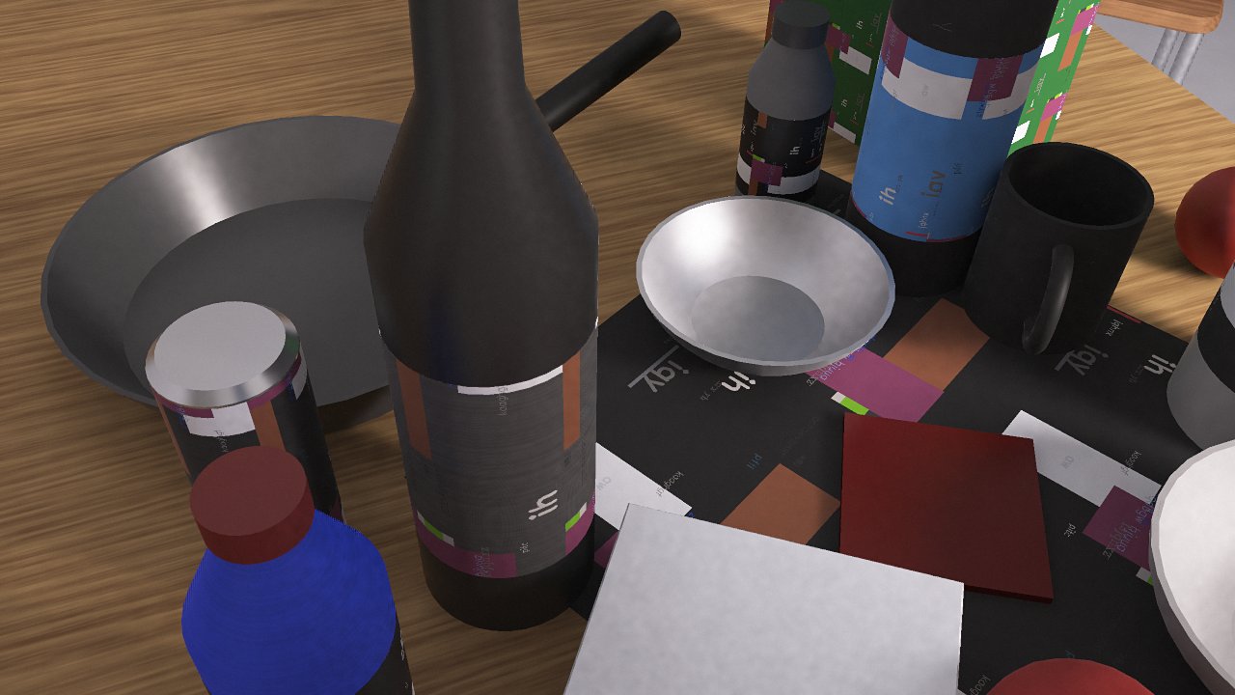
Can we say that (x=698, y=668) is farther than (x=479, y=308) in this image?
Yes

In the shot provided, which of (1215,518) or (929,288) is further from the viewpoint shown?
(929,288)

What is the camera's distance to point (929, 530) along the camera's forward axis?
19.39 inches

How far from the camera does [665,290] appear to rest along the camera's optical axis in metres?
0.586

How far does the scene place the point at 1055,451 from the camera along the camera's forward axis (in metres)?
0.534

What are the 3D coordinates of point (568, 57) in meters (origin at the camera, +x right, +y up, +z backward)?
(-0.036, 0.211, -0.791)

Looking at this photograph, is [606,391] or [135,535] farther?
[606,391]

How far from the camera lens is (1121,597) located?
18.71 inches

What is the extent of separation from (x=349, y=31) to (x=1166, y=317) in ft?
1.931

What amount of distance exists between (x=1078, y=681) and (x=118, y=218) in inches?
20.52

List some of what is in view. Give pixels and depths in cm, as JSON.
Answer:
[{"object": "bowl", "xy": [764, 284], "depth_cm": 61.1}, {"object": "tile", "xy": [945, 505], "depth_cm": 50.3}]

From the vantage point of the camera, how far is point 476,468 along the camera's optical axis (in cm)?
38.0

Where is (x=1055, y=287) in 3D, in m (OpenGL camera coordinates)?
(0.208, 0.029, -0.517)

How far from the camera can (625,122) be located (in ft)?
2.403

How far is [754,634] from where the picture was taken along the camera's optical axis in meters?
0.407

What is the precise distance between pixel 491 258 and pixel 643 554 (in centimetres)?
16.2

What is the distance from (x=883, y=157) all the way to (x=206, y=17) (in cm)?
53.7

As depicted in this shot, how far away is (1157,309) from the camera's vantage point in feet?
2.003
